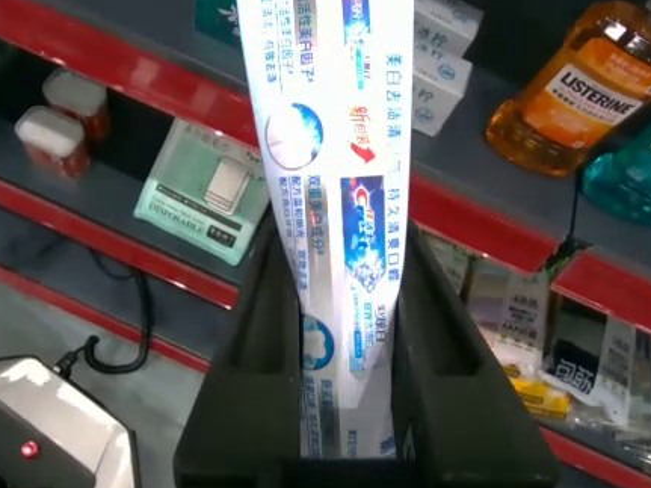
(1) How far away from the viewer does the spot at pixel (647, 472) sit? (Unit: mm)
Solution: That's 782 millimetres.
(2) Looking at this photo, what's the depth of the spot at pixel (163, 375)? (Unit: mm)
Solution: About 1132 millimetres from the camera.
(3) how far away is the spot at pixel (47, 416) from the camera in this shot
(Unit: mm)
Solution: 888 millimetres from the camera.
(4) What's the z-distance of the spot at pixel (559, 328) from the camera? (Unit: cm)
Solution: It's roughly 75.3 centimetres from the lens.
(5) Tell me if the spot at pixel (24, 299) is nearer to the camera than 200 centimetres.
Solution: yes
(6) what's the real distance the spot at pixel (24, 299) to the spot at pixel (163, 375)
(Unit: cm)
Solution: approx 36.7 centimetres
